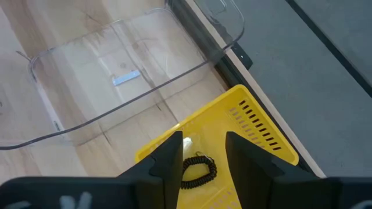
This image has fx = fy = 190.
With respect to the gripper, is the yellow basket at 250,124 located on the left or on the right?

Right.

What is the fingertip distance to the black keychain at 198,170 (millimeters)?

150 mm.

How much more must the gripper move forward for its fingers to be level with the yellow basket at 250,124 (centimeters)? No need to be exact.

13 cm.

